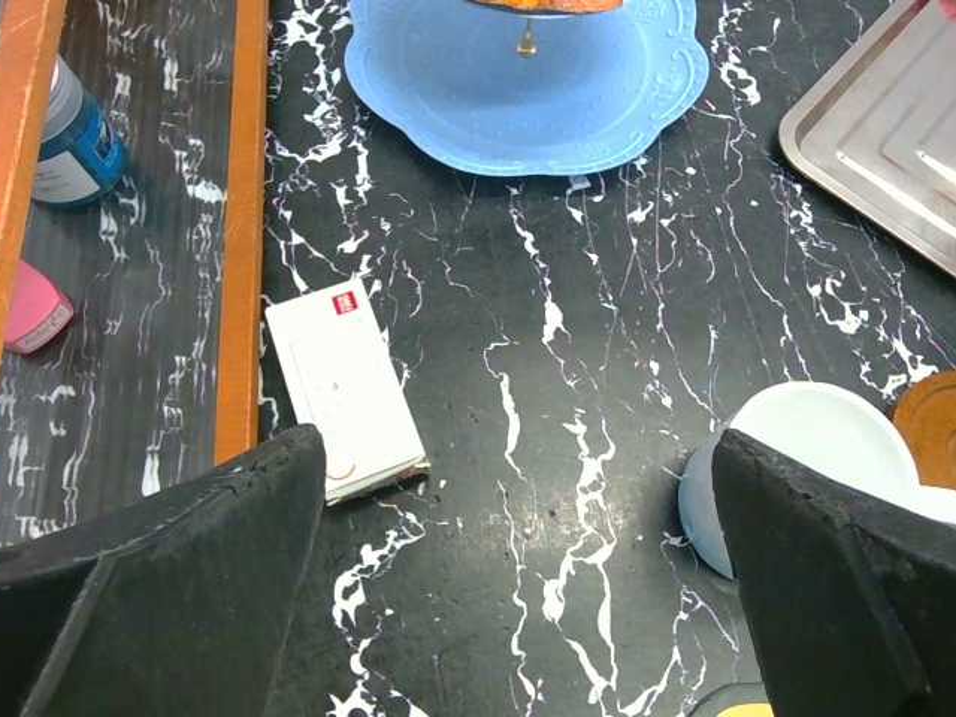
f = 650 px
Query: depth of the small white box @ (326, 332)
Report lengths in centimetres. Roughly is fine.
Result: 35 cm or so.
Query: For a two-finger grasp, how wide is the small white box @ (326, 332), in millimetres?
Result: Roughly 54 mm.
